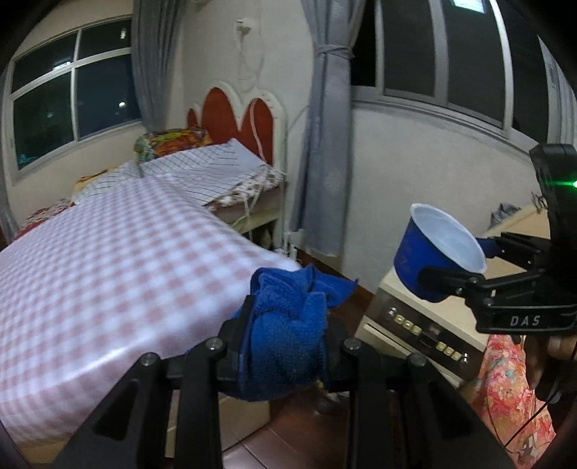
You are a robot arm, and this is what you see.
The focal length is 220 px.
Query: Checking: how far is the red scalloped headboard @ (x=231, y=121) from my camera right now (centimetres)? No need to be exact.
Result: Roughly 131 cm from the viewpoint.
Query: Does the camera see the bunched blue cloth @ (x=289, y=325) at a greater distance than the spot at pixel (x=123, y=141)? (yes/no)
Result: no
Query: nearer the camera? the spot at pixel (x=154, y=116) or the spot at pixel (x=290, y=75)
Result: Going with the spot at pixel (x=290, y=75).
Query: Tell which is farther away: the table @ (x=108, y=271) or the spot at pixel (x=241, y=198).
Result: It's the spot at pixel (x=241, y=198).
